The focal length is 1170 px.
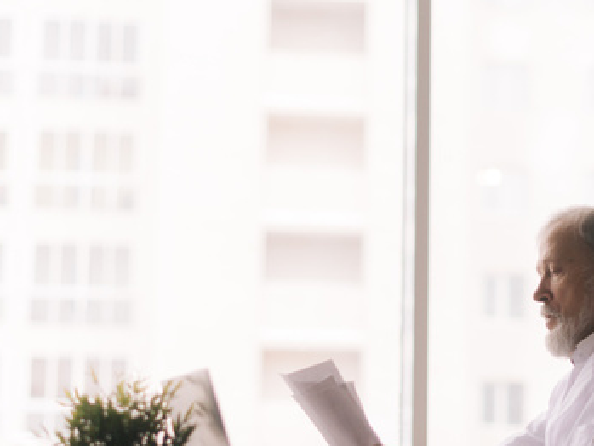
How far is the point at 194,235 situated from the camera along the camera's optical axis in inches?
177

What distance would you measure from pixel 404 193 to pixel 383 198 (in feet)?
0.27

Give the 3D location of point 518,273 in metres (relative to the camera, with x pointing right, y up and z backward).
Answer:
(0.85, -0.19, -4.44)

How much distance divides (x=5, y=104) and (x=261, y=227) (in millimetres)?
1056

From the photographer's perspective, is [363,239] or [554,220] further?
[363,239]

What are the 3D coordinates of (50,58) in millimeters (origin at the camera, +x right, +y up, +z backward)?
(-926, 618, -4563)

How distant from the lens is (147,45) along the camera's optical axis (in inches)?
179

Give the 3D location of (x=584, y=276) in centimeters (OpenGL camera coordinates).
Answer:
(67, -12, -269)

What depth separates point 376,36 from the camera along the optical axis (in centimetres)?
461

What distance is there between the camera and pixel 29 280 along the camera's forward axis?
4488mm

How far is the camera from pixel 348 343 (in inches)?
178

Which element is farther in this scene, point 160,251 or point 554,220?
point 160,251

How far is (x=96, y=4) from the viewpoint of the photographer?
15.0ft

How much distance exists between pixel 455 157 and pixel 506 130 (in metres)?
0.24

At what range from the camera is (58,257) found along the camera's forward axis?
4.48 meters

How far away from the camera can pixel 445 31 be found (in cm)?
452

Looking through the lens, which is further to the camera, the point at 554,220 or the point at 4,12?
the point at 4,12

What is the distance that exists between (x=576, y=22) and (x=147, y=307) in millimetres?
1995

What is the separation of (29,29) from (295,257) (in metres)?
1.32

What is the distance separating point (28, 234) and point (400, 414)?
1556 millimetres

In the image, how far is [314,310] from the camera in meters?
4.54
